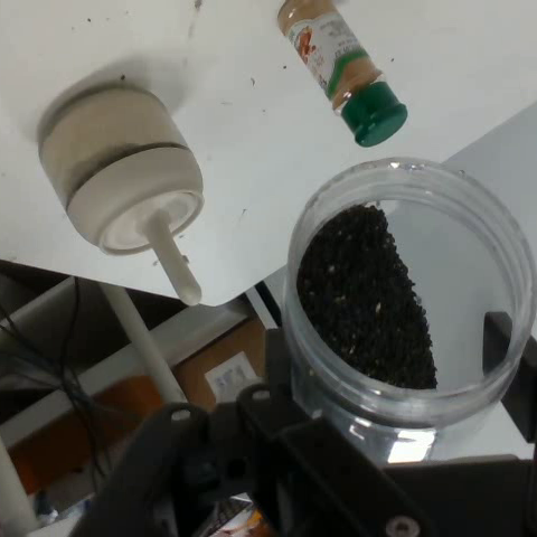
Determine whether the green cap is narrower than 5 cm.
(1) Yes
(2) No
(1) Yes
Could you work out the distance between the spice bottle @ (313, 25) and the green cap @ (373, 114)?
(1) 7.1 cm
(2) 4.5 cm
(1) 7.1 cm
